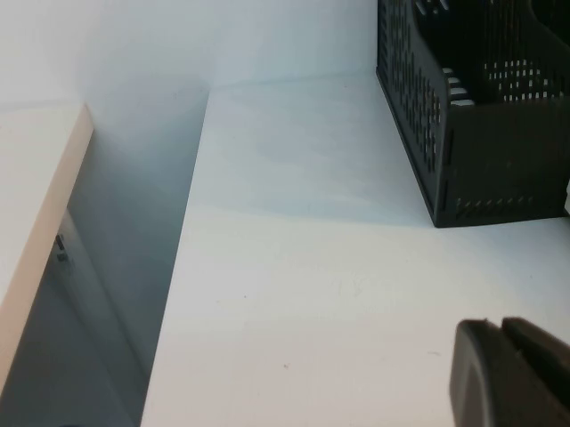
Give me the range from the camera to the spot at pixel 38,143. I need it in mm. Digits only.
528
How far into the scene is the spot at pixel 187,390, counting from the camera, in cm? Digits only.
29.3
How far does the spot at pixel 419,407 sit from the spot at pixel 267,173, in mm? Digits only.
237
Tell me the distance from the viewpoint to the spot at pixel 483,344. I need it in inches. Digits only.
3.8
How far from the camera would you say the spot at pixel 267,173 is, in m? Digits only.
0.449
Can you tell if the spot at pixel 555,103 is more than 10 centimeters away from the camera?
Yes
